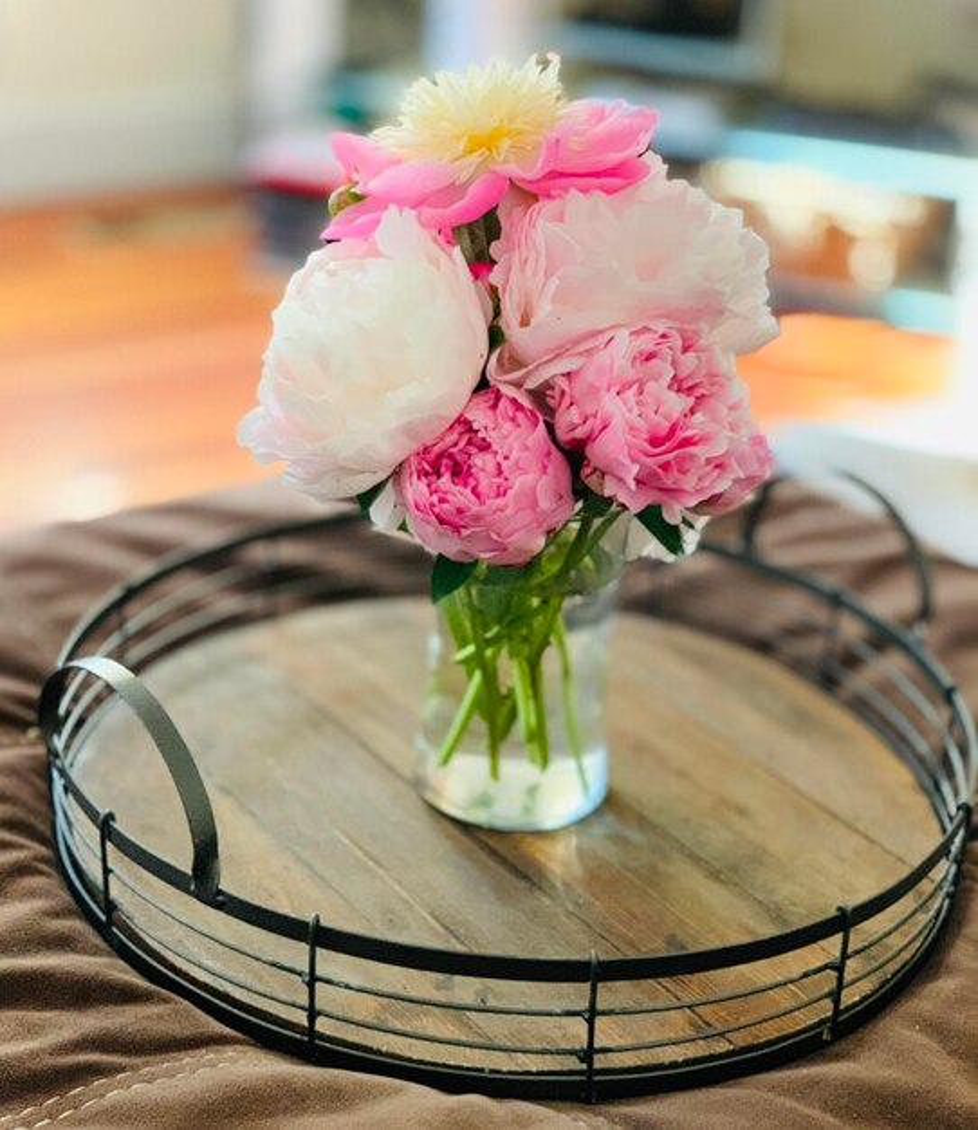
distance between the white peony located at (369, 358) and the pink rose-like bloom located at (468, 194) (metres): 0.10
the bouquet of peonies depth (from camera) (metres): 1.23
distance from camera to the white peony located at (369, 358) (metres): 1.19
